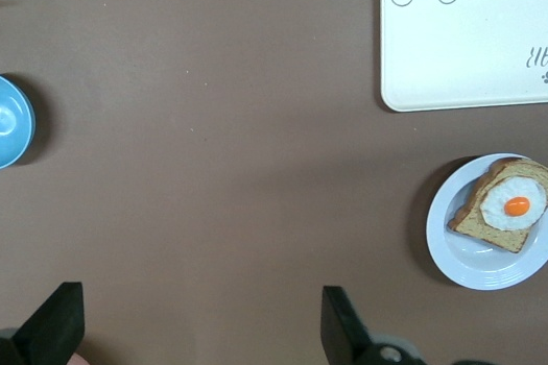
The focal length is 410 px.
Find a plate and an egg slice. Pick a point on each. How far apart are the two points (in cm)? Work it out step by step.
Plate: pixel (477, 265), depth ≈ 63.9 cm
Egg slice: pixel (514, 203), depth ≈ 59.3 cm
Gap across the image ≈ 10.7 cm
Depth gap = 63.9 - 59.3 = 4.6 cm
Distance = √(gap across the image² + depth gap²) = √(10.7² + 4.6²) = 11.6 cm
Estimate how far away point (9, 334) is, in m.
0.12
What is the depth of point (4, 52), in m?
0.58
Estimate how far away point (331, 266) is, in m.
0.65
